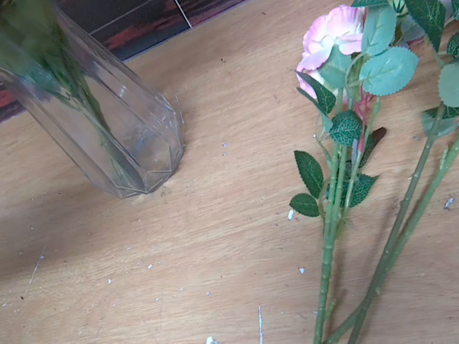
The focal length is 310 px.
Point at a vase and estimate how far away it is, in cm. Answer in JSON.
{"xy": [111, 121], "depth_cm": 27.4}
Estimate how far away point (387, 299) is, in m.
0.200
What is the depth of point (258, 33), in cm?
37.5
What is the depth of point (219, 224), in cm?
27.8
